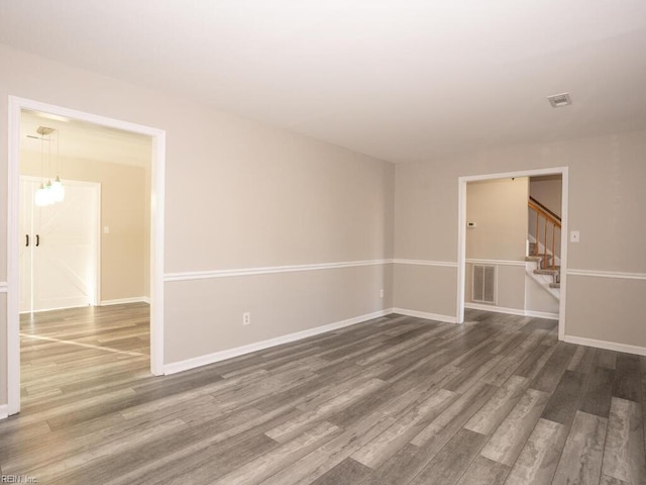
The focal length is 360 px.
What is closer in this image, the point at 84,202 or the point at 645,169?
the point at 645,169

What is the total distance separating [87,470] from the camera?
191 centimetres

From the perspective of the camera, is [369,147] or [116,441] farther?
[369,147]

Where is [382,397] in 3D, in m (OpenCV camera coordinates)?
(0.47, 1.23, 2.82)

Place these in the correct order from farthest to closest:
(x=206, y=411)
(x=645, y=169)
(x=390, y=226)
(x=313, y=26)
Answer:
1. (x=390, y=226)
2. (x=645, y=169)
3. (x=206, y=411)
4. (x=313, y=26)

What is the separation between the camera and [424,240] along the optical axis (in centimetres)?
575

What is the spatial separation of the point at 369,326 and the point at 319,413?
2.63 metres

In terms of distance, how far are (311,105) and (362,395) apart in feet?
8.68

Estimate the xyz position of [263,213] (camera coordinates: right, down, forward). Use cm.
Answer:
(-67, -33, 404)

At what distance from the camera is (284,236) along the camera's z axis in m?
4.29

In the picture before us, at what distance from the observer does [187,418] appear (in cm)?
246

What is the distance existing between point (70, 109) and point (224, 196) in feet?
4.67

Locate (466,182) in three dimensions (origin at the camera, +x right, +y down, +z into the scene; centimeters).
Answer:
(232, -97, 576)

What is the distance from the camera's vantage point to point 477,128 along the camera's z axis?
407 centimetres

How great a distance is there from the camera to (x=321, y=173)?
4.73 m

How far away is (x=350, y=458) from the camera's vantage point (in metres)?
2.04

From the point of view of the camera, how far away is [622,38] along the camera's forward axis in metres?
2.21

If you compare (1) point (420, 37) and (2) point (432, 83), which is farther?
(2) point (432, 83)

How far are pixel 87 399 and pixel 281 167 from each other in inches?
113

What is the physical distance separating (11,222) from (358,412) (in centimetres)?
279

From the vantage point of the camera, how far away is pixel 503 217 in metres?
6.11

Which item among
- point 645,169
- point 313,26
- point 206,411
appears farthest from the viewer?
point 645,169

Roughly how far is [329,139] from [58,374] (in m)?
3.81
